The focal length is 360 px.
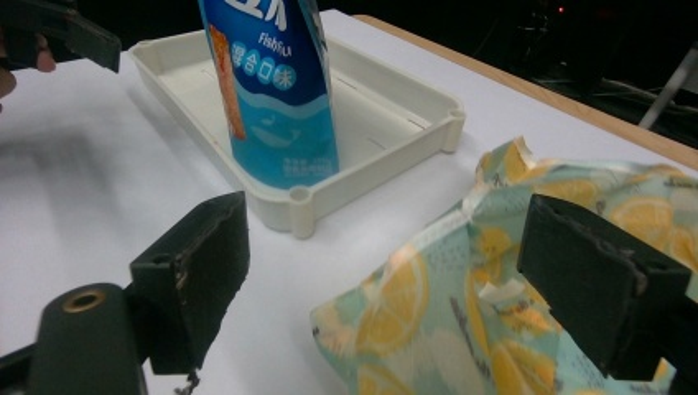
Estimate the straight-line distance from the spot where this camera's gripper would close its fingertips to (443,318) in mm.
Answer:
49

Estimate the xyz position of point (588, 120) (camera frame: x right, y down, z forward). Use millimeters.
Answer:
(283, -91, 417)

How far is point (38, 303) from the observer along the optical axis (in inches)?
8.31

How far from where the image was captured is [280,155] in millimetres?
254

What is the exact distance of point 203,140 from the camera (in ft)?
0.96

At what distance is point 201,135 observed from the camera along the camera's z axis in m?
0.29

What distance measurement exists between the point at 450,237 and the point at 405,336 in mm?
47

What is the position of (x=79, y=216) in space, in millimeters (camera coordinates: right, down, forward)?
(-197, 13, 261)

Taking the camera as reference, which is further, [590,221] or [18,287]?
[18,287]

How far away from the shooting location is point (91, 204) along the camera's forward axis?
270 mm

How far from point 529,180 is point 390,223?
0.10m

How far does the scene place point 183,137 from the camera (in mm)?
335

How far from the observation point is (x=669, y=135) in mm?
1485

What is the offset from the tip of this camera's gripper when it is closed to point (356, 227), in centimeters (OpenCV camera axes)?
(-0.3, 1.3, 14.8)

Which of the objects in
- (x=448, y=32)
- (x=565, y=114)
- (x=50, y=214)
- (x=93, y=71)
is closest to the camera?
(x=50, y=214)

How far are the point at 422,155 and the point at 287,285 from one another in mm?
160

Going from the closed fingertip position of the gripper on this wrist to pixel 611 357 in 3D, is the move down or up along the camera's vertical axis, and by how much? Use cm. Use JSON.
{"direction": "down", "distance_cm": 2.3}

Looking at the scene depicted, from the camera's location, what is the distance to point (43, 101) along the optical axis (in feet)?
1.23

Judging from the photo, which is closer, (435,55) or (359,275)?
(359,275)

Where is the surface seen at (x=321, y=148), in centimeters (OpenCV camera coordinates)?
(-1.8, -3.5, 24.9)

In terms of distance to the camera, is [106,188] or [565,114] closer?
[106,188]

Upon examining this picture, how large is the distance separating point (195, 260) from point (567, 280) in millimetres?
81

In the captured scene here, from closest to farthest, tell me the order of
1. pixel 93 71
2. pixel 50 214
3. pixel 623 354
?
pixel 623 354, pixel 50 214, pixel 93 71

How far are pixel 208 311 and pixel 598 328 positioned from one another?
0.263ft

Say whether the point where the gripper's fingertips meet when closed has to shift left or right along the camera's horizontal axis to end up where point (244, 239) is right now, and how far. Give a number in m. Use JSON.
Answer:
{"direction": "left", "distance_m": 0.035}

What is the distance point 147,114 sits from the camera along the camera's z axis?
36.3 cm

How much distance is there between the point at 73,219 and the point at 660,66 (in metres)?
2.08
